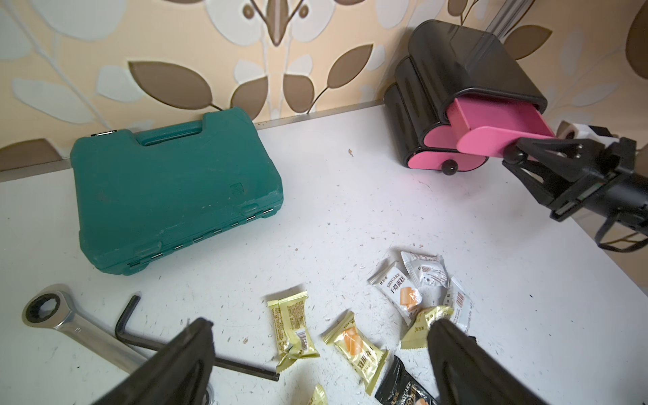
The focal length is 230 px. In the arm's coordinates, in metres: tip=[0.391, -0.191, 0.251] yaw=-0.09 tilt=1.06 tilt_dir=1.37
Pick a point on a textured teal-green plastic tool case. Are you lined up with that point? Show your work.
Textured teal-green plastic tool case: at (172, 184)
Going straight down, the gripper lands at: (285, 349)
Gap right in the image ≈ -0.171 m
Gap up in the image ≈ 0.175 m
Image right, in the arm's axes = (cos(yaw), sin(yaw)) = (cos(-0.09), sin(-0.09)) = (0.996, -0.090)
Image up, in the arm's axes = (-sin(yaw), cos(yaw)) = (0.090, 0.996)
Move = gap right × image right + gap up × image up = -0.171 × (0.996, -0.090) + 0.175 × (0.090, 0.996) = (-0.155, 0.190) m
Goal = tip + move = (0.391, -0.191) + (-0.155, 0.190) = (0.236, -0.001) m
Distance to move = √((-0.155)² + 0.190²) = 0.245 m
Lined up (within 0.02 m)? 0.245 ≥ 0.02, so no
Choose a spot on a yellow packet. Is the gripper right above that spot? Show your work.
Yellow packet: at (363, 355)
Going straight down, the gripper lands at: (285, 349)
Gap right in the image ≈ 0.099 m
Gap up in the image ≈ -0.005 m
Image right, in the arm's axes = (cos(yaw), sin(yaw)) = (cos(-0.09), sin(-0.09)) = (0.996, -0.090)
Image up, in the arm's axes = (-sin(yaw), cos(yaw)) = (0.090, 0.996)
Move = gap right × image right + gap up × image up = 0.099 × (0.996, -0.090) + (-0.005) × (0.090, 0.996) = (0.098, -0.014) m
Goal = tip + move = (0.391, -0.191) + (0.098, -0.014) = (0.489, -0.205) m
Distance to move = √(0.098² + (-0.014)²) = 0.099 m
Lined up (within 0.02 m)? 0.099 ≥ 0.02, so no
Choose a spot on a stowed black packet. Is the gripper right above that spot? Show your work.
Stowed black packet: at (401, 390)
Going straight down, the gripper lands at: (285, 349)
Gap right in the image ≈ 0.149 m
Gap up in the image ≈ -0.040 m
Image right, in the arm's axes = (cos(yaw), sin(yaw)) = (cos(-0.09), sin(-0.09)) = (0.996, -0.090)
Image up, in the arm's axes = (-sin(yaw), cos(yaw)) = (0.090, 0.996)
Move = gap right × image right + gap up × image up = 0.149 × (0.996, -0.090) + (-0.040) × (0.090, 0.996) = (0.145, -0.053) m
Goal = tip + move = (0.391, -0.191) + (0.145, -0.053) = (0.536, -0.244) m
Distance to move = √(0.145² + (-0.053)²) = 0.154 m
Lined up (within 0.02 m)? 0.154 ≥ 0.02, so no
